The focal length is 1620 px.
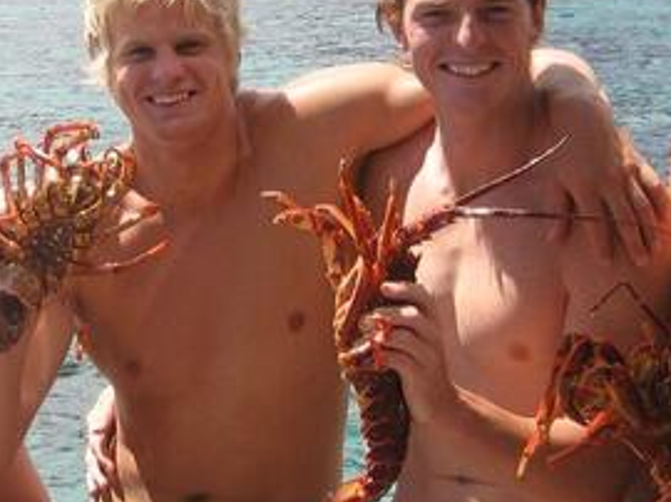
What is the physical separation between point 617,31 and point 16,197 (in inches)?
862

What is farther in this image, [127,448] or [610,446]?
[127,448]

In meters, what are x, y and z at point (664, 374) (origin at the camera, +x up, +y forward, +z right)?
(-0.17, 2.23, 0.45)

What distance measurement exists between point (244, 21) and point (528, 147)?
61cm

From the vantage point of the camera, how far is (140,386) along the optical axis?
9.92 feet

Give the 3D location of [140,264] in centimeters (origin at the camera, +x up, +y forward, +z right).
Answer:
(-3, 302, -36)

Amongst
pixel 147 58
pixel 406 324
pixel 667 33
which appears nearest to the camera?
pixel 406 324

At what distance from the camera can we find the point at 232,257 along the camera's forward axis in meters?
3.01

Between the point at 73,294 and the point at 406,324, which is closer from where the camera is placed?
the point at 406,324

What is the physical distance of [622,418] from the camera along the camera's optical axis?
7.47 ft

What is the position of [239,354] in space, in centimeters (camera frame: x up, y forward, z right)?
(-19, 299, -18)

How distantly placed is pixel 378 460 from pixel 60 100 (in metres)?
20.8

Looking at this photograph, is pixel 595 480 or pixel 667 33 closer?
pixel 595 480

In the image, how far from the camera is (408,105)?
3.00 metres

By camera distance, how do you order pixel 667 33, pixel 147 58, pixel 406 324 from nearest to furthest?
pixel 406 324 → pixel 147 58 → pixel 667 33

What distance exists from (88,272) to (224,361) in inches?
12.6

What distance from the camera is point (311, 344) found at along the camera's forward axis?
301 centimetres

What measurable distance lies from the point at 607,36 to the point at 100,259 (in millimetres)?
21009

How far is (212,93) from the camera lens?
292 cm

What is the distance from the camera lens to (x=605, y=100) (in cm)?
278

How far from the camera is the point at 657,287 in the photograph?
2641mm

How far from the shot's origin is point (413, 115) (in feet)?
9.80

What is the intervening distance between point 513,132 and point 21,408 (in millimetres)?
980
